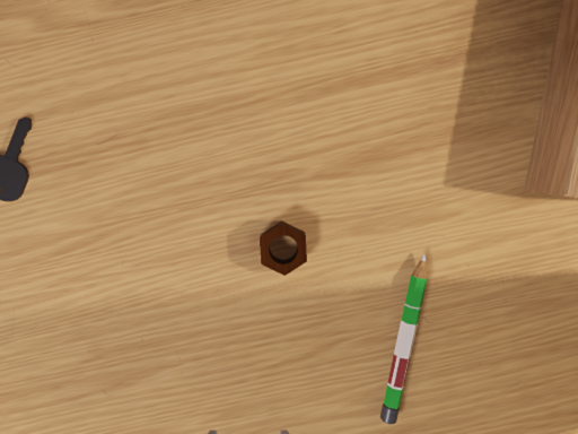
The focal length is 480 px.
- What distance separates the pencil at [404, 344] from the spot at pixel [476, 271]? Reply in plain English.
- The actual distance between the pencil at [404, 344] and the spot at pixel [476, 271] is close to 2.4 inches.
- dist the key at [12, 166] to the nut at [282, 263]? Reply in plain English.
- A straight line from the key at [12, 166] to the nut at [282, 263] would be 6.3 inches long.
- In this photo, does the spot at pixel [531, 229] lie less than 20 inches from the point the shot was taken from? Write 1 for yes and 0 for no.
- 1
- Could you work out the distance between the spot at pixel [335, 79] and the spot at pixel [108, 245]? Reply in plain English.
- The actual distance between the spot at pixel [335, 79] and the spot at pixel [108, 245] is close to 6.3 inches.
